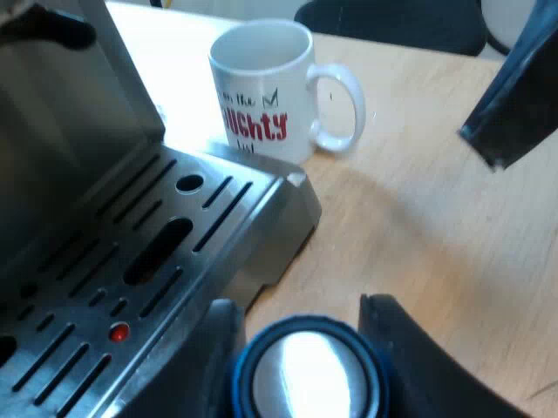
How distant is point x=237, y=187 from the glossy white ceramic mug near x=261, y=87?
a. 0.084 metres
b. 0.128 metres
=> a
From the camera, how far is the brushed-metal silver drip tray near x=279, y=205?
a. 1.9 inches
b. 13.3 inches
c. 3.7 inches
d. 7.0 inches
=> b
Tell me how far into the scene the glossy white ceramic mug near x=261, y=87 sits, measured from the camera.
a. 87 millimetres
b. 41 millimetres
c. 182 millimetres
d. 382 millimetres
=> d
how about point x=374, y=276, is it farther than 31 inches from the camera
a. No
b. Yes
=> a
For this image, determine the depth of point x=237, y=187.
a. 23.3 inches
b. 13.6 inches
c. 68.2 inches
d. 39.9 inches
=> b
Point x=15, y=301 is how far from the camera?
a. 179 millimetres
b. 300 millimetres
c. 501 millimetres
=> b
